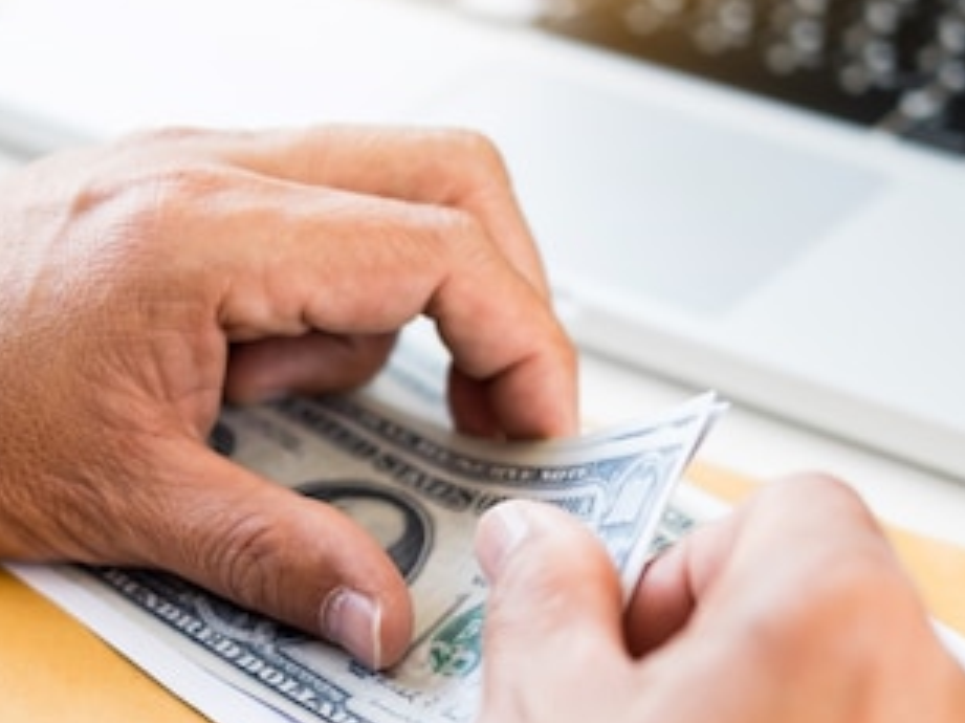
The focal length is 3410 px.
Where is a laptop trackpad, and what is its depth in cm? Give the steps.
Pixel: (652, 187)
Edge pixels: (422, 114), (818, 237)
Span in the image = √((818 − 422)² + (237 − 114)²) = 415 px
Physical span ≈ 9.2 cm
Distance from the camera = focal length × physical span ÷ span in the image = 3410 × 9.2 ÷ 415 = 75.6 cm
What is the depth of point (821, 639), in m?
0.524
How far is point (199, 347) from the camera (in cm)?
64.7
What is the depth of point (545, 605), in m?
0.572
